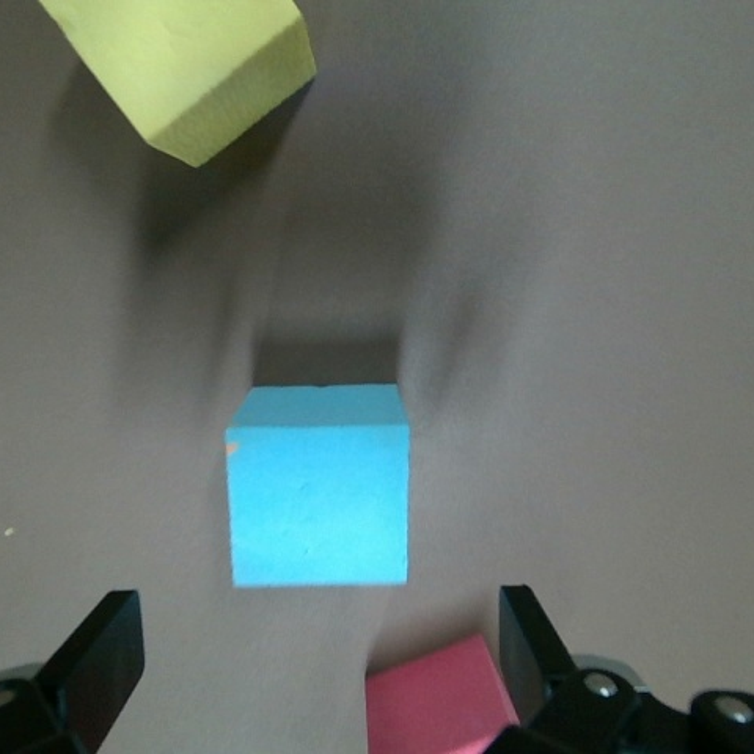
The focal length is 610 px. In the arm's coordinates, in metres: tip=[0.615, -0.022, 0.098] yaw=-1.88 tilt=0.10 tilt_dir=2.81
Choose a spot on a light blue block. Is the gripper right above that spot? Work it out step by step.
Light blue block: at (318, 454)
Going straight down, the gripper lands at: (329, 527)
Offset right in the picture ≈ -0.003 m
Offset up in the picture ≈ 0.026 m
Picture right, in the arm's axes = (cos(yaw), sin(yaw)) = (cos(-1.88), sin(-1.88)) = (-0.304, -0.953)
Picture up, in the arm's axes = (-sin(yaw), cos(yaw)) = (0.953, -0.304)
Move = offset right * picture right + offset up * picture up = -0.003 * (-0.304, -0.953) + 0.026 * (0.953, -0.304) = (0.026, -0.005) m
Goal = tip + move = (0.615, -0.022) + (0.026, -0.005) = (0.641, -0.027) m
Distance to move = sqrt(0.026^2 + (-0.005)^2) = 0.026 m
Lined up (within 0.02 m)? 0.026 >= 0.02, so no
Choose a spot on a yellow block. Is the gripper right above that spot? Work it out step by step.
Yellow block: at (195, 69)
Going straight down, the gripper lands at: (329, 527)
Offset right in the picture ≈ -0.036 m
Offset up in the picture ≈ 0.144 m
Picture right, in the arm's axes = (cos(yaw), sin(yaw)) = (cos(-1.88), sin(-1.88)) = (-0.304, -0.953)
Picture up, in the arm's axes = (-sin(yaw), cos(yaw)) = (0.953, -0.304)
Move = offset right * picture right + offset up * picture up = -0.036 * (-0.304, -0.953) + 0.144 * (0.953, -0.304) = (0.148, -0.009) m
Goal = tip + move = (0.615, -0.022) + (0.148, -0.009) = (0.763, -0.031) m
Distance to move = sqrt(0.148^2 + (-0.009)^2) = 0.148 m
Lined up (within 0.02 m)? 0.148 >= 0.02, so no
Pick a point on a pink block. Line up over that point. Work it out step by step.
Pink block: at (443, 702)
Going straight down, the gripper lands at: (329, 527)
Offset right in the picture ≈ 0.044 m
Offset up in the picture ≈ -0.092 m
Picture right, in the arm's axes = (cos(yaw), sin(yaw)) = (cos(-1.88), sin(-1.88)) = (-0.304, -0.953)
Picture up, in the arm's axes = (-sin(yaw), cos(yaw)) = (0.953, -0.304)
Move = offset right * picture right + offset up * picture up = 0.044 * (-0.304, -0.953) + (-0.092) * (0.953, -0.304) = (-0.101, -0.014) m
Goal = tip + move = (0.615, -0.022) + (-0.101, -0.014) = (0.514, -0.036) m
Distance to move = sqrt((-0.101)^2 + (-0.014)^2) = 0.102 m
Already lined up (within 0.02 m)? 0.102 >= 0.02, so no
